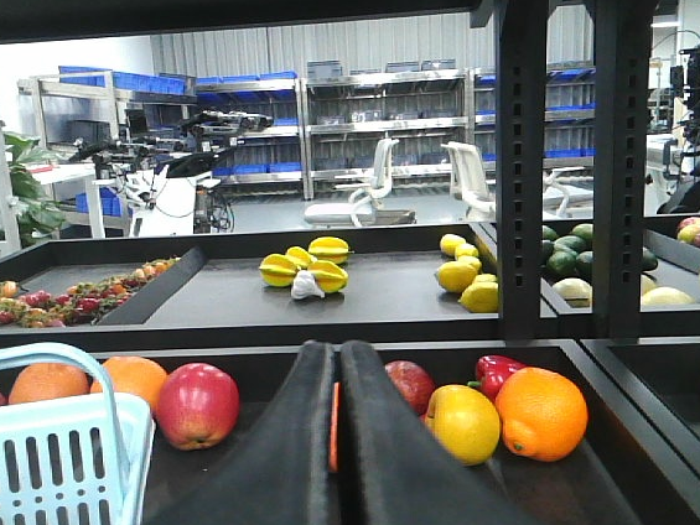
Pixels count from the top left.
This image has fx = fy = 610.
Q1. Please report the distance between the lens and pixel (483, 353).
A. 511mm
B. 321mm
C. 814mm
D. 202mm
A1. C. 814mm

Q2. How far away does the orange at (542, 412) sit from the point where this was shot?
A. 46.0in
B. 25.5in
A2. B. 25.5in

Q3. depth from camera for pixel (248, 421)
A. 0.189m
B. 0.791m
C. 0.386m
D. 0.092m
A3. B. 0.791m

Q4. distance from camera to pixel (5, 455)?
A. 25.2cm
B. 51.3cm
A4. B. 51.3cm

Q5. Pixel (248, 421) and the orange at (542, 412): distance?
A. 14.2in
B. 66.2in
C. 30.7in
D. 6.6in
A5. A. 14.2in

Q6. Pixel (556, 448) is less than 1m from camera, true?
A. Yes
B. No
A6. A. Yes

